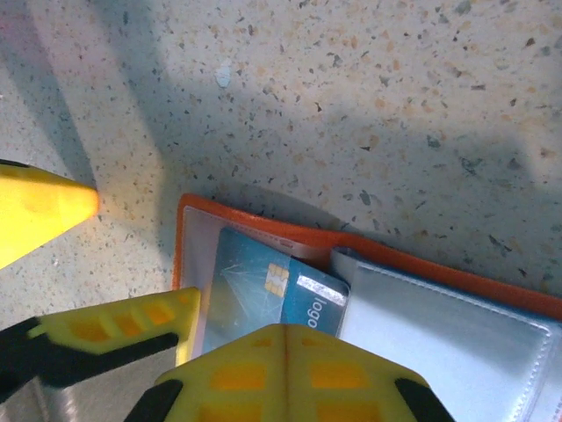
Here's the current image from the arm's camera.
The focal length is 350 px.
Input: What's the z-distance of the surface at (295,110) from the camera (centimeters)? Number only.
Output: 12
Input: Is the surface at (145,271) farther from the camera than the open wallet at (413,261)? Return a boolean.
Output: True
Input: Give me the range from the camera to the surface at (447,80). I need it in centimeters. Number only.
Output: 9
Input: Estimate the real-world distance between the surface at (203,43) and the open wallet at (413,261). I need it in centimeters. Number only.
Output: 11
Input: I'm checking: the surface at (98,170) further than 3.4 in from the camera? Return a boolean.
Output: True
